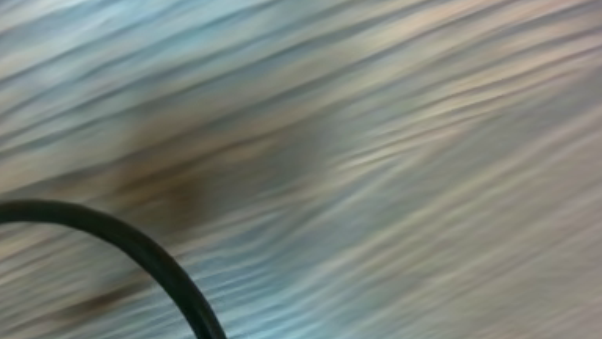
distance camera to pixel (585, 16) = 145 millimetres
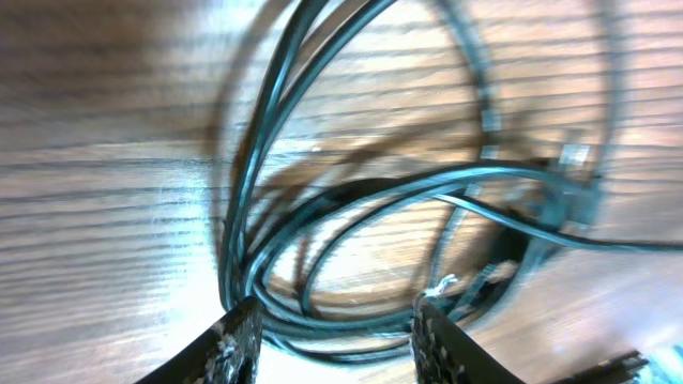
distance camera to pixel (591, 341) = 384 millimetres
